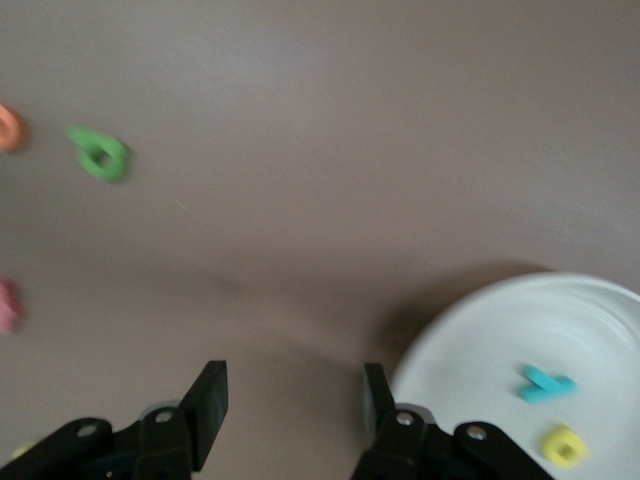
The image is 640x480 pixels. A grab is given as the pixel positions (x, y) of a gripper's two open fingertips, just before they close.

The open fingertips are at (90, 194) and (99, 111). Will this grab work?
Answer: Yes

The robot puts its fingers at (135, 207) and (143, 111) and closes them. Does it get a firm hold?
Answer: No

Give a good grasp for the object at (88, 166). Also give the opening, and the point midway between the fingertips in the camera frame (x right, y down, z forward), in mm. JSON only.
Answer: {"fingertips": [[92, 192], [105, 116]], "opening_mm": 46, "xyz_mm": [-135, -52, 231]}

